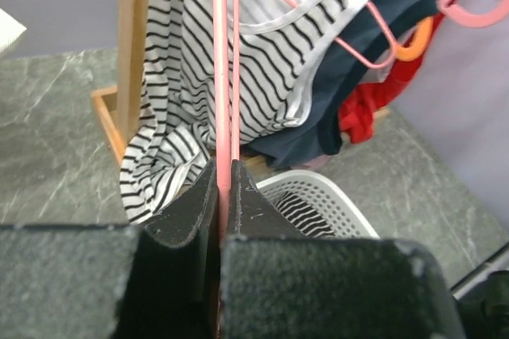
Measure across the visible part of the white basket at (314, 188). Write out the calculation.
Real span ≈ 16.8 cm
Edge pixels: (273, 177), (372, 228)
Span in pixels = √((372 - 273)² + (228 - 177)²) = 111 px
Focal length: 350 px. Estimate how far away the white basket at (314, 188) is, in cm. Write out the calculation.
Depth = focal length · real span / span in pixels = 350 · 16.8 / 111 = 53.0 cm
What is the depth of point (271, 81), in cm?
41.7
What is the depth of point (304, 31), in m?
0.367
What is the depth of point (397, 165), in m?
0.753
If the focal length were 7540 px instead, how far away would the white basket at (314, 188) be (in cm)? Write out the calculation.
Depth = focal length · real span / span in pixels = 7540 · 16.8 / 111 = 1141.2 cm
